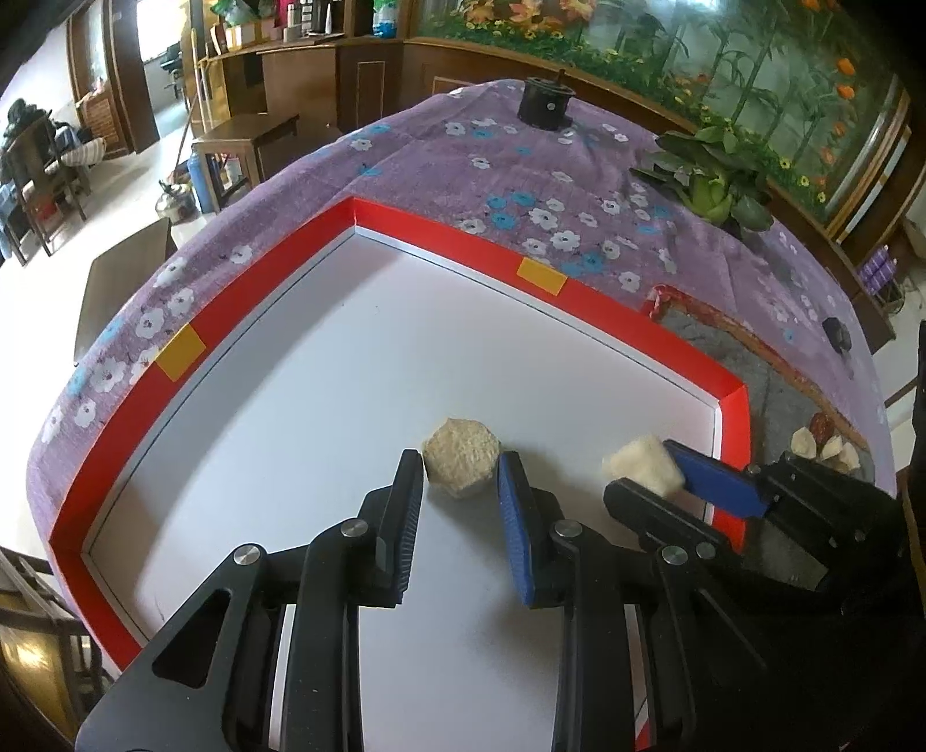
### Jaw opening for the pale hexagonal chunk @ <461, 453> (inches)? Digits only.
1.0

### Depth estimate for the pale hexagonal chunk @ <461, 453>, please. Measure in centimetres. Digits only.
11.8

